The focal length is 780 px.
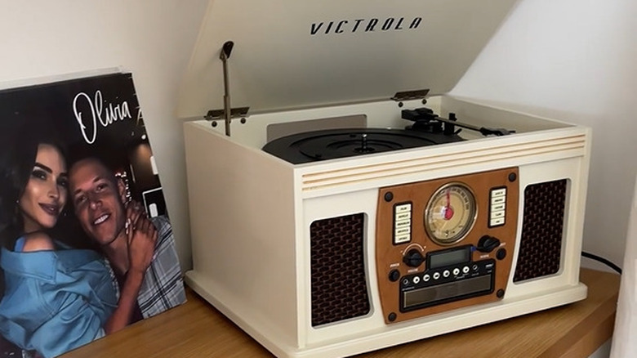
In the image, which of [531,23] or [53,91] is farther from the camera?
[531,23]

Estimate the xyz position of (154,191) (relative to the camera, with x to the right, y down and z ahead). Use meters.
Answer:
(-0.26, 0.02, 1.26)

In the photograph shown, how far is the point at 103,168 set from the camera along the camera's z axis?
1.19 meters

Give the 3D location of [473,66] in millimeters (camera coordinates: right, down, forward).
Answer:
(314, -228, 1592)

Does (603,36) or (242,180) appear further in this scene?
(603,36)

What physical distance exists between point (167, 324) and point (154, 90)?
1.31ft

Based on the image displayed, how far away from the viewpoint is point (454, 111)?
1520mm

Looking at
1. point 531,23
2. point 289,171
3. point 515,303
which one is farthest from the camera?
point 531,23

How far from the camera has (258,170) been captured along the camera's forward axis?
1097 millimetres

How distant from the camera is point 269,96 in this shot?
137 cm

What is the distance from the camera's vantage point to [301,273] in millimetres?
1049

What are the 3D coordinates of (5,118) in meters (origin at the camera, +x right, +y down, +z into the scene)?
(-0.43, -0.08, 1.08)

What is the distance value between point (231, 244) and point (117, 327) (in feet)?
0.70

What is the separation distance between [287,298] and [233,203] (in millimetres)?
187

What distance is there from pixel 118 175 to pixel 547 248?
690mm

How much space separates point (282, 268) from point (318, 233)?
7cm

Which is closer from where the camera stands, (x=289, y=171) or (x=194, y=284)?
(x=289, y=171)

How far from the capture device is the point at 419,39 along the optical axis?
141 centimetres

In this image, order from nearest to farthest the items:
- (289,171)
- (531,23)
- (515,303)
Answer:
(289,171) → (515,303) → (531,23)

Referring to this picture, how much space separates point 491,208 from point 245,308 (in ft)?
1.32

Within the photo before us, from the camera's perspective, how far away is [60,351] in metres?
1.13

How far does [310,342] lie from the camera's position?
1.08 m

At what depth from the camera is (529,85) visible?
1520 millimetres
